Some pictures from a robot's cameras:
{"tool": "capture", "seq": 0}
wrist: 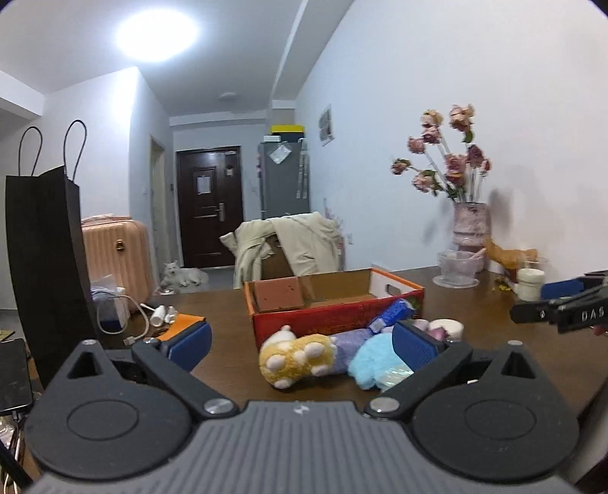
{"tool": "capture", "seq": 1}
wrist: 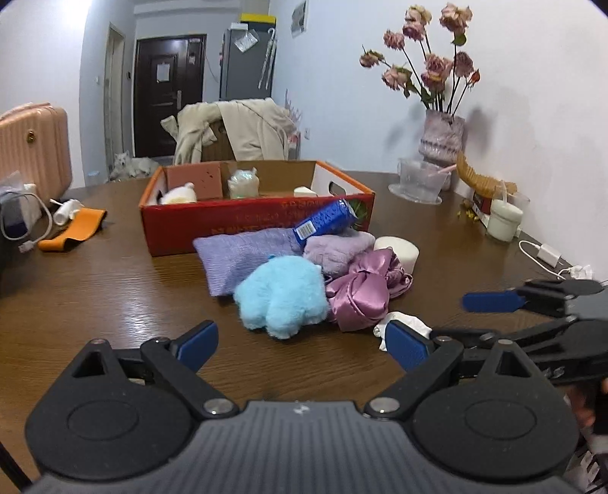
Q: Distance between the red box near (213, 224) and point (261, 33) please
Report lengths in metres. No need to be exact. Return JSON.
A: {"estimate_m": 3.1}
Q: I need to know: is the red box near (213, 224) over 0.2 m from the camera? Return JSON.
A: {"estimate": true}
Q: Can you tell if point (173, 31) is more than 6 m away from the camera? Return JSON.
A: {"estimate": false}
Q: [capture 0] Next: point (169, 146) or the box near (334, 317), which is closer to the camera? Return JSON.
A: {"estimate": "box near (334, 317)"}
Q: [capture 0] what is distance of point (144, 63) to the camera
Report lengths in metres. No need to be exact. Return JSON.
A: {"estimate_m": 2.2}
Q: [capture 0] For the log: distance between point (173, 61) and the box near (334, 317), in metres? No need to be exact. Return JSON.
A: {"estimate_m": 3.3}
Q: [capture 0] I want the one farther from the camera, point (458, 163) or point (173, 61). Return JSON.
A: {"estimate": "point (173, 61)"}
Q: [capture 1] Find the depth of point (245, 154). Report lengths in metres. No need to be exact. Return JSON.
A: {"estimate_m": 1.2}
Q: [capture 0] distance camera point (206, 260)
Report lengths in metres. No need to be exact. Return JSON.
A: {"estimate_m": 4.7}
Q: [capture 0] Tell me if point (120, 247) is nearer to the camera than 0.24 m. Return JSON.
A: {"estimate": false}
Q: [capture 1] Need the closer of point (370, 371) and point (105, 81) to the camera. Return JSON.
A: {"estimate": "point (370, 371)"}
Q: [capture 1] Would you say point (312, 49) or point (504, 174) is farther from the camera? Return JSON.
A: {"estimate": "point (312, 49)"}
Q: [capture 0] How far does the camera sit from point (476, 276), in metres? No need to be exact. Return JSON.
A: {"estimate_m": 0.8}
